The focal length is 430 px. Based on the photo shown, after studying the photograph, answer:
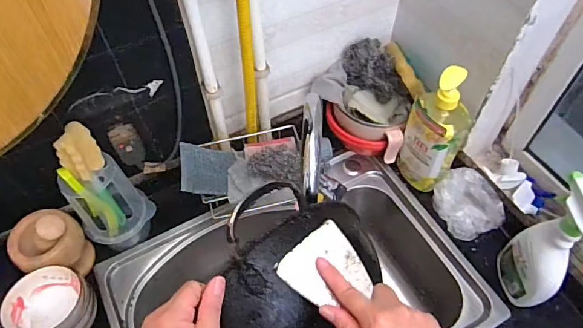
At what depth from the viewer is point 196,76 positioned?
711 mm

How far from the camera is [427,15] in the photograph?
0.757 m

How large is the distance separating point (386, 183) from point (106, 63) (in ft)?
1.765

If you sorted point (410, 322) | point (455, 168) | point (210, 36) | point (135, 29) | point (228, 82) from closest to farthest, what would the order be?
point (410, 322) → point (135, 29) → point (210, 36) → point (228, 82) → point (455, 168)

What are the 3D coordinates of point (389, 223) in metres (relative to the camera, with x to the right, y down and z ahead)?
(0.190, 0.115, 0.843)

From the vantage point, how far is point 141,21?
0.597 metres

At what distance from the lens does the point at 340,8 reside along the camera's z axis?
2.525 ft

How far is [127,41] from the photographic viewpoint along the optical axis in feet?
1.997

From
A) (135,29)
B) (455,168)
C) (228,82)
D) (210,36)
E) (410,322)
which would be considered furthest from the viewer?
(455,168)

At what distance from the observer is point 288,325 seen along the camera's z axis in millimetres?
408

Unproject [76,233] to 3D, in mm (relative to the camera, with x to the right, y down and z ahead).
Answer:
(-352, 114, 711)

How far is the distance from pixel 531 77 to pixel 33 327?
2.950ft

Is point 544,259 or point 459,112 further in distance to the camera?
point 459,112

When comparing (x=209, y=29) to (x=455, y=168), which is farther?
(x=455, y=168)

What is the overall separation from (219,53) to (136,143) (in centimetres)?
20.0

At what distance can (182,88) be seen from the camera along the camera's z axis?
28.00 inches

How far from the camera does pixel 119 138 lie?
68.3 centimetres

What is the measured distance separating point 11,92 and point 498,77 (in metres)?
0.675

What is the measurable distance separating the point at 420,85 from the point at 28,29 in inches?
23.94

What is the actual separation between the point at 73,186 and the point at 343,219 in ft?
1.327

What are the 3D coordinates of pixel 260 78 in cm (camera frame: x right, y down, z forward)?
(-5.4, -14.7, 74.9)

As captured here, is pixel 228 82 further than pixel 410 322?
Yes

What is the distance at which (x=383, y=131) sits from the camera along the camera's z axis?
2.697ft
